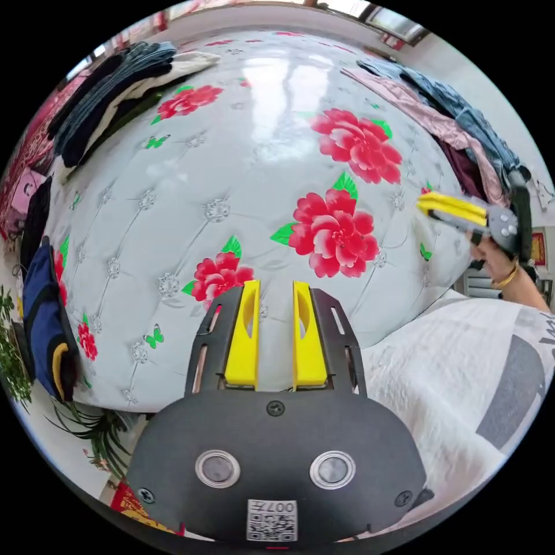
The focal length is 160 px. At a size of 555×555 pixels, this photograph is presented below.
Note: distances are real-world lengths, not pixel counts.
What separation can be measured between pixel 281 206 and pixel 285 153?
0.354ft

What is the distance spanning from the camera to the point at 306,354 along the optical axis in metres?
0.071

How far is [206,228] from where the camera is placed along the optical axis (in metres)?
0.221

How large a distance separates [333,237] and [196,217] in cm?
21.6

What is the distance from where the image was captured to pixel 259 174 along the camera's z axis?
0.746 feet

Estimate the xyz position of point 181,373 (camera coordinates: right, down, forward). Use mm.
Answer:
(-163, 150, 212)

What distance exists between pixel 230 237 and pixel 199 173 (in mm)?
133

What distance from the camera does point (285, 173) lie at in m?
0.232

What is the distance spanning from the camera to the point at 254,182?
227 millimetres

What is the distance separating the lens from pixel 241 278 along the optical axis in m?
0.228

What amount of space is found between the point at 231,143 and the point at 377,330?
16.57 inches

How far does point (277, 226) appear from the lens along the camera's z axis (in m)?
0.234

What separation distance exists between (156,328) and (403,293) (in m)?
0.439

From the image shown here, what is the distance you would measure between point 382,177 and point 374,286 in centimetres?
22.7

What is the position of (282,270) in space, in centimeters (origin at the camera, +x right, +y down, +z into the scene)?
(0.2, -1.6, 23.5)

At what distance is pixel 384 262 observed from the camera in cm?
25.1

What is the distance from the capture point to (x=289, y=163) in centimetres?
23.2

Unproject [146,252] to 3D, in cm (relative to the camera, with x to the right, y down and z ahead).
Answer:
(-22.0, -4.7, 20.9)
